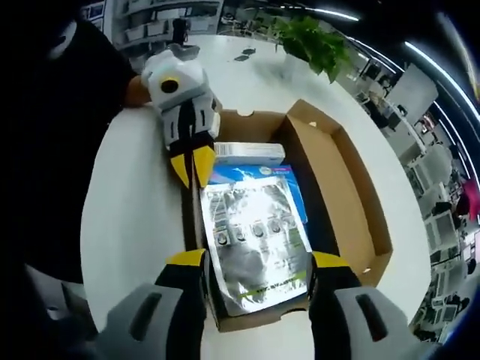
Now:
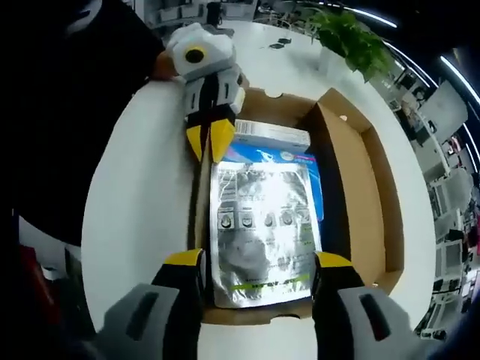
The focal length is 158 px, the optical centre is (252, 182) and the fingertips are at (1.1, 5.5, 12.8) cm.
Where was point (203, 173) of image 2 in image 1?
[194, 199]
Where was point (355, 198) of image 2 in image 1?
[333, 197]
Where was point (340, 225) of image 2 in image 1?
[323, 222]
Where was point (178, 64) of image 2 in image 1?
[153, 95]
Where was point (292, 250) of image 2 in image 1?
[285, 254]
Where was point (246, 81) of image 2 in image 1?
[219, 104]
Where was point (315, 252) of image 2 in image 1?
[311, 255]
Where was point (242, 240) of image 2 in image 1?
[240, 253]
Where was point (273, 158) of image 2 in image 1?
[253, 175]
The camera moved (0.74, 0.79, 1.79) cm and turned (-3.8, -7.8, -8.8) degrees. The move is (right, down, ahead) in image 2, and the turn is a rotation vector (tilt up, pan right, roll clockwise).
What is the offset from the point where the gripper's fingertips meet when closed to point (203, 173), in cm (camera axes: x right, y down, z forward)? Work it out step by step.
Match in image 1: (194, 199)
Lens distortion: too large to triangulate
Depth ≈ 14.5 cm
Right of the camera ≈ -4.7 cm
Down from the camera ≈ -0.9 cm
Offset = (right, down, depth) - fingertips = (-4.7, -0.9, 14.5) - (1.1, 5.5, 12.8) = (-5.8, -6.4, 1.7) cm
Between the fingers? no
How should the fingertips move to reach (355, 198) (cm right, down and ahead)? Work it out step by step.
Match in image 1: (333, 197)
Lens distortion: too large to triangulate
Depth ≈ 17.0 cm
Right of the camera ≈ 13.1 cm
Down from the camera ≈ 2.0 cm
Offset = (right, down, depth) - fingertips = (13.1, 2.0, 17.0) - (1.1, 5.5, 12.8) = (12.0, -3.5, 4.2) cm
Between the fingers? no
